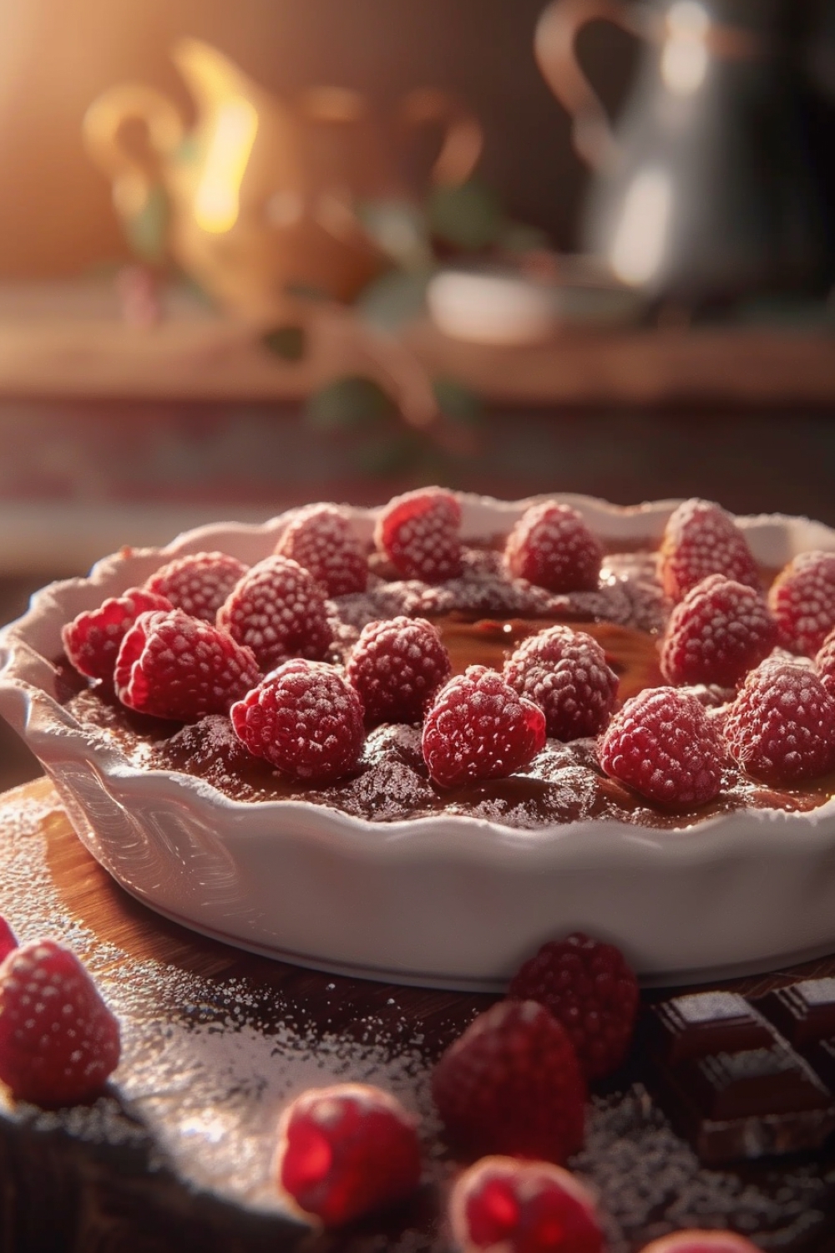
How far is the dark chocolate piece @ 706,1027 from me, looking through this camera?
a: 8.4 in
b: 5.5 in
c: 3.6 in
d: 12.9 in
d
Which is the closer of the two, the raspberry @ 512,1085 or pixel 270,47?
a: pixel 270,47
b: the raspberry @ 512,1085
b
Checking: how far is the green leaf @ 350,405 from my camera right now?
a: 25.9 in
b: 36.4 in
a
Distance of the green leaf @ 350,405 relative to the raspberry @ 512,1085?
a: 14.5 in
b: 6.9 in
a
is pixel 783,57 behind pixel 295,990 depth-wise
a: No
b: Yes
b
